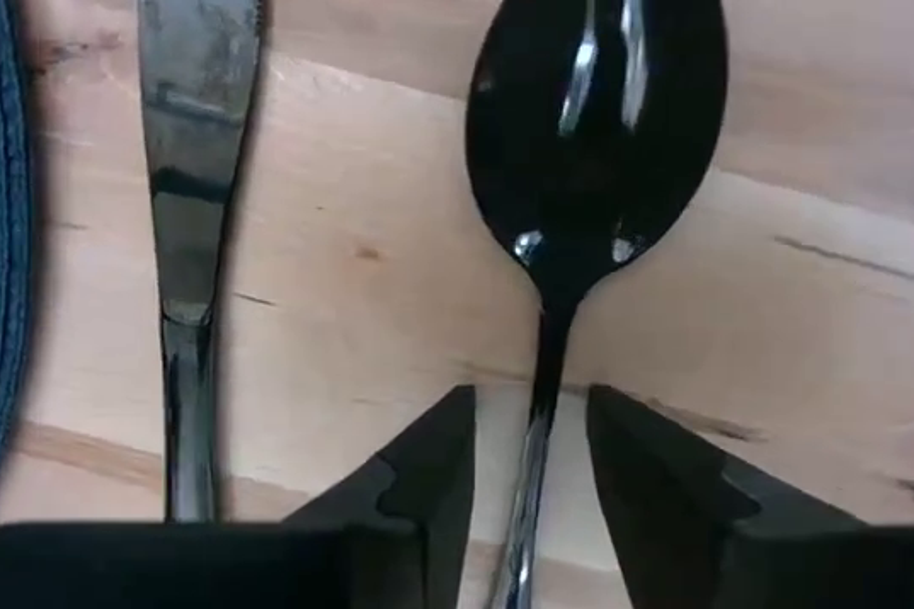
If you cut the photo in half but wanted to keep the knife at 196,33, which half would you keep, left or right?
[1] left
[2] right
1

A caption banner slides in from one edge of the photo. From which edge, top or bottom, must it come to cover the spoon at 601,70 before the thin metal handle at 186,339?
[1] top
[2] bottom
1

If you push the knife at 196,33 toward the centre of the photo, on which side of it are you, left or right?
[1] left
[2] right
1

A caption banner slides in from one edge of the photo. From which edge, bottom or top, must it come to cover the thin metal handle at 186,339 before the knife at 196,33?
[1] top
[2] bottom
2

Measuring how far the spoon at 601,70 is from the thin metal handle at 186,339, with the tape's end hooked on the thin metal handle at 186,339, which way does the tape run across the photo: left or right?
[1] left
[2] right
2

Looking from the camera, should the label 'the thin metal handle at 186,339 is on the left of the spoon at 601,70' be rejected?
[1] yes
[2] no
2

